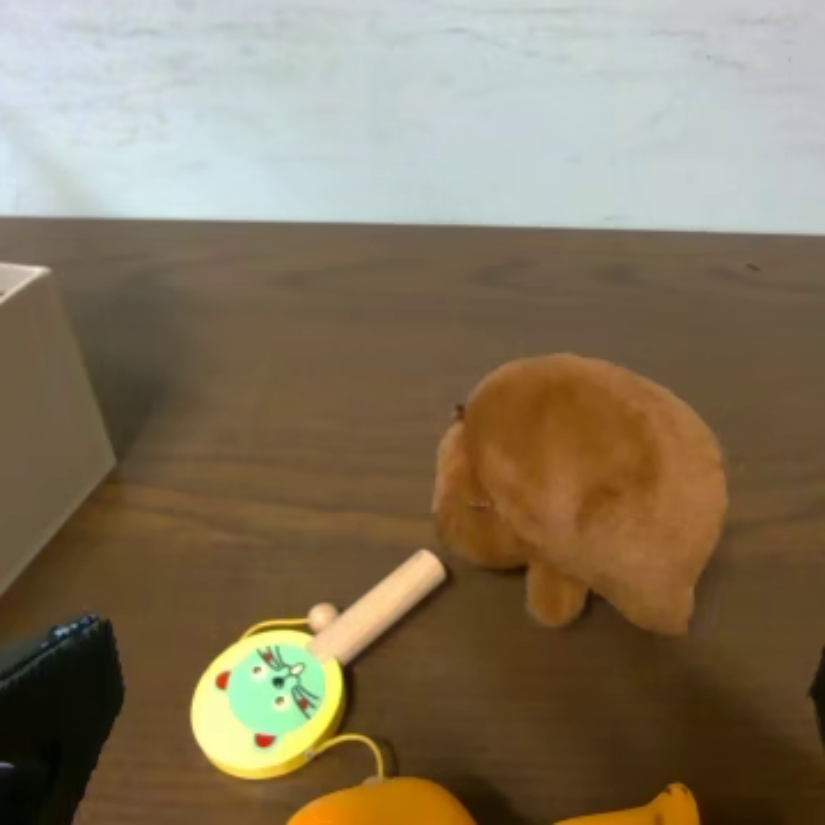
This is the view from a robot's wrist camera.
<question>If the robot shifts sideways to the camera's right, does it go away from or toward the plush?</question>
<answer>toward</answer>
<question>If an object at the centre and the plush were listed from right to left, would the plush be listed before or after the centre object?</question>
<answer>before</answer>
